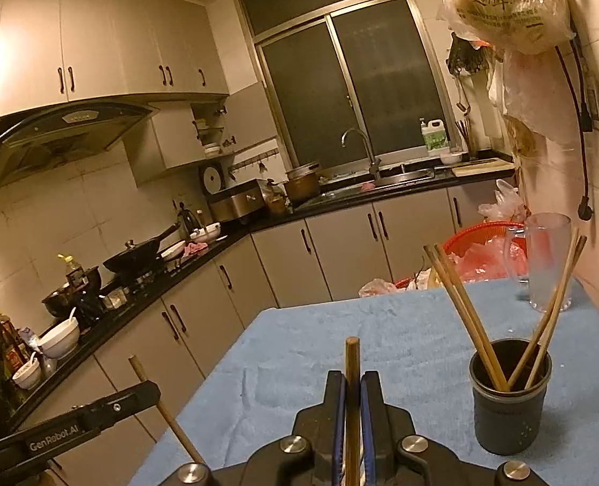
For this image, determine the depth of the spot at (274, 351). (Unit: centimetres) 59.3cm
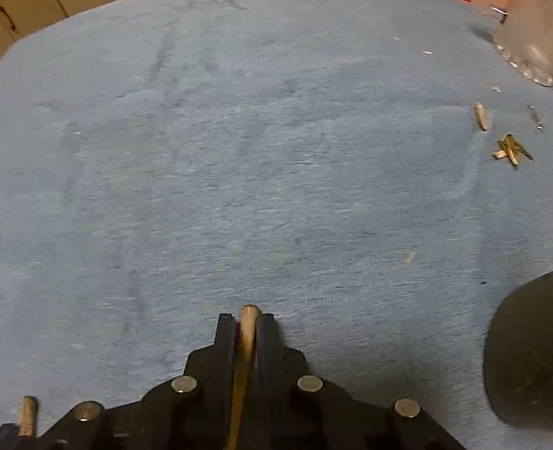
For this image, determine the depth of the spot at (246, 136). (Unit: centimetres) 16.5cm
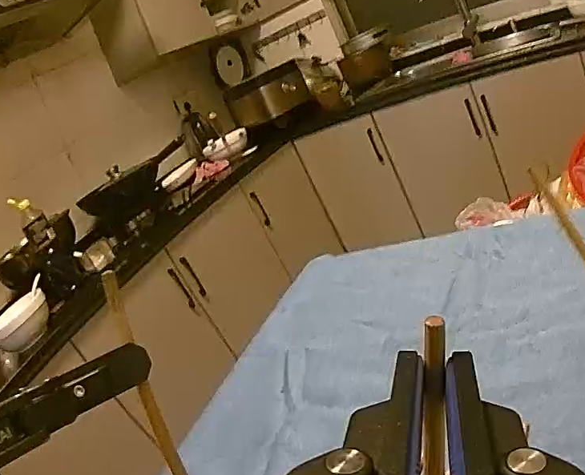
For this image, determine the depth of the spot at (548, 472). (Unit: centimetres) 6.8cm
